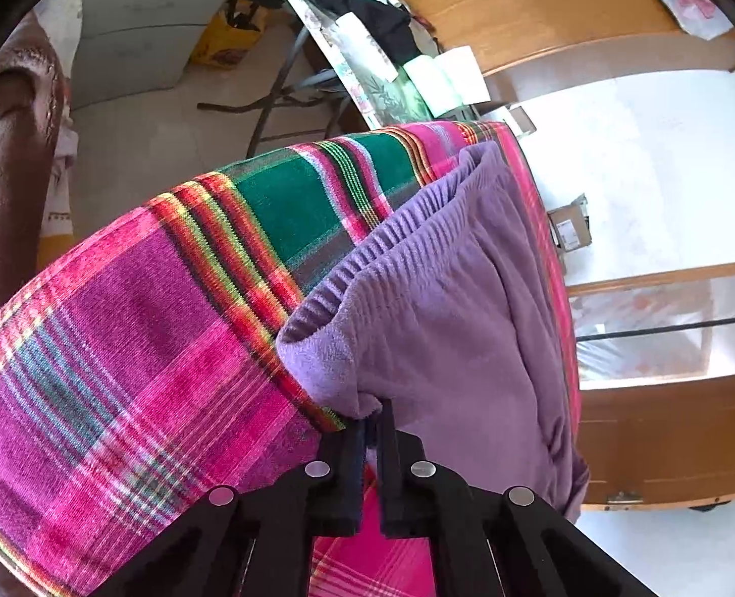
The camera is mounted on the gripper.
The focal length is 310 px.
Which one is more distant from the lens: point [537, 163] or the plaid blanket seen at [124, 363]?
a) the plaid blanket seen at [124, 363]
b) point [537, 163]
b
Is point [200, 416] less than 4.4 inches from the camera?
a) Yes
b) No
a
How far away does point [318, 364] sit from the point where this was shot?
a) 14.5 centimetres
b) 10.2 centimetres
b
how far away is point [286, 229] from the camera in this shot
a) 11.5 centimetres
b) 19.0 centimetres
a
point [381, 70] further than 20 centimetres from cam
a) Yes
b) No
a
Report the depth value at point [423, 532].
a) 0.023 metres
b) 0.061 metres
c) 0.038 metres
b
